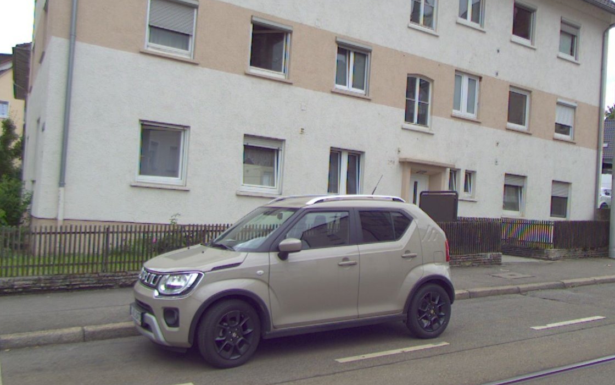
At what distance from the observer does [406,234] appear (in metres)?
6.14

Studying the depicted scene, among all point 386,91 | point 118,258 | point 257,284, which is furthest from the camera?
point 386,91

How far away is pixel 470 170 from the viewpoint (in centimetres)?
1766

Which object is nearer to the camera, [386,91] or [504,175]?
[386,91]

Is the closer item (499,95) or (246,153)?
(246,153)

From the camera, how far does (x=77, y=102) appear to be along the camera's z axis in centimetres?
1162

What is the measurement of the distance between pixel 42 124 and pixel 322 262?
329 inches

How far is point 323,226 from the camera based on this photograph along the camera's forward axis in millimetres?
6578

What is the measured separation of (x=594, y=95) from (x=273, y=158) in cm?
1412

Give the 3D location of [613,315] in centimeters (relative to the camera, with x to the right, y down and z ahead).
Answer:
(414, 160, 717)

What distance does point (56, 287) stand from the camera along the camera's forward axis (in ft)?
25.7

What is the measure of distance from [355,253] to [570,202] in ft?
56.7

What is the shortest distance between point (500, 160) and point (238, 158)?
951 cm

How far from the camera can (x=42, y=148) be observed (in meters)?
11.3

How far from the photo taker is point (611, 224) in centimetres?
1410

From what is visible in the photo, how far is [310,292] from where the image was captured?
5.38 m

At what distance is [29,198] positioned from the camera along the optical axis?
505 inches

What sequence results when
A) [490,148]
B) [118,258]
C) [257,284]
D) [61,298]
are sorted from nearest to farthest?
[257,284], [61,298], [118,258], [490,148]

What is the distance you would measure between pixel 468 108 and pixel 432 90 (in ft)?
5.78

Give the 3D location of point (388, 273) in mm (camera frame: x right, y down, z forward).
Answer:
(890, 845, 5885)

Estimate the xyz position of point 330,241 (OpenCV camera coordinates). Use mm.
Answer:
(282, 578, 6666)

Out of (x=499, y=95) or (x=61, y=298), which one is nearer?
(x=61, y=298)

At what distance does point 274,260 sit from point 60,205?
310 inches
